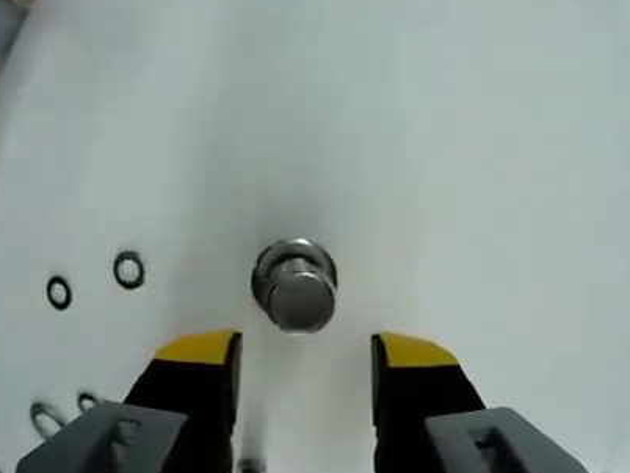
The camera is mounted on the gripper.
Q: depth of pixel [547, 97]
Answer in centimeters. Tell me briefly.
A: The camera sees pixel [547, 97] at a depth of 16.7 centimeters.
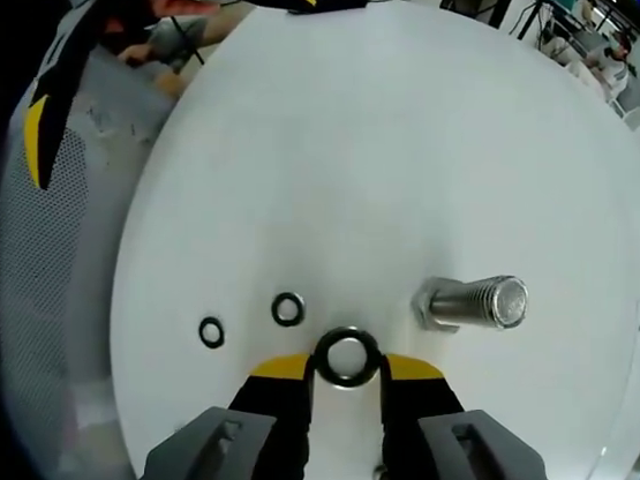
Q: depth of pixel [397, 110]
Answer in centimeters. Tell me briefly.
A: The camera sees pixel [397, 110] at a depth of 15.8 centimeters.
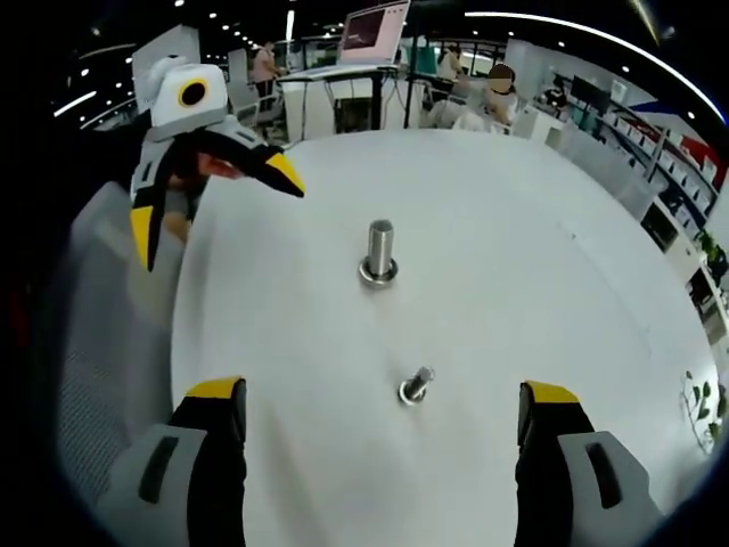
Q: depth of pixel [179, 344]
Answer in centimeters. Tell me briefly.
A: The camera sees pixel [179, 344] at a depth of 18.0 centimeters.
